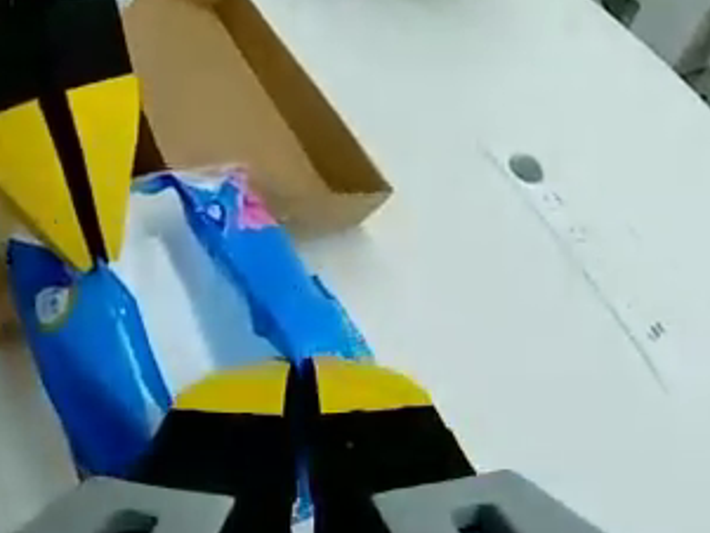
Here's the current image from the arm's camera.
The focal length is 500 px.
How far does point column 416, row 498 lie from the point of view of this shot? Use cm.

About 6.4 cm

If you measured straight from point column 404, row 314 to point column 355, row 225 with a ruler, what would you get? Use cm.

About 8.1 cm

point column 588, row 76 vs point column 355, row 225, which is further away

Point column 588, row 76

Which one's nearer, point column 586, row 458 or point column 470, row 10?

Point column 586, row 458

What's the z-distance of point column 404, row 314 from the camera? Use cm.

About 35.4 cm

